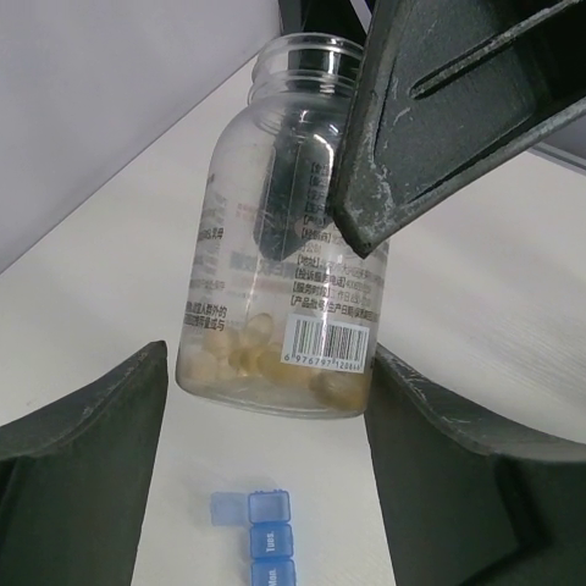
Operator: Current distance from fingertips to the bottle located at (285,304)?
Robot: 4.1 centimeters
